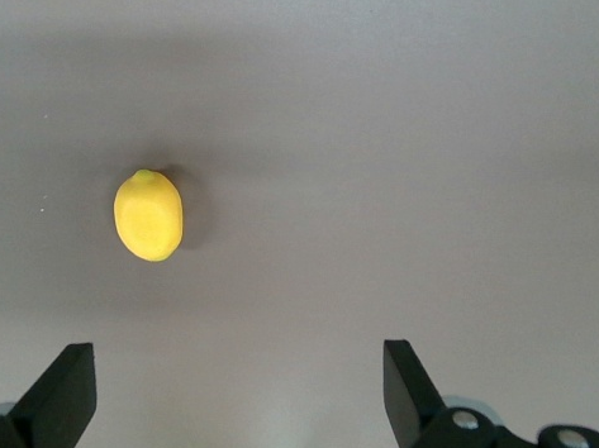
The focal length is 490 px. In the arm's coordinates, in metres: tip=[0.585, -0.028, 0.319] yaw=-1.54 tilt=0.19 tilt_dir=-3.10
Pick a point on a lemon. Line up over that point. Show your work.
Lemon: pixel (148, 200)
Where the gripper would land: (255, 131)
Gap right in the picture ≈ -0.098 m
Gap up in the picture ≈ -0.053 m
Picture right, in the arm's axes = (cos(yaw), sin(yaw)) = (cos(-1.54), sin(-1.54)) = (0.031, -1.000)
Picture up, in the arm's axes = (-sin(yaw), cos(yaw)) = (1.000, 0.031)
Move = gap right · picture right + gap up · picture up = -0.098 · (0.031, -1.000) + (-0.053) · (1.000, 0.031) = (-0.056, 0.096) m
Target = tip + move = (0.585, -0.028) + (-0.056, 0.096) = (0.529, 0.068) m
Distance to move = √((-0.056)² + 0.096²) = 0.111 m
Already lined up (within 0.02 m)? 0.111 ≥ 0.02, so no
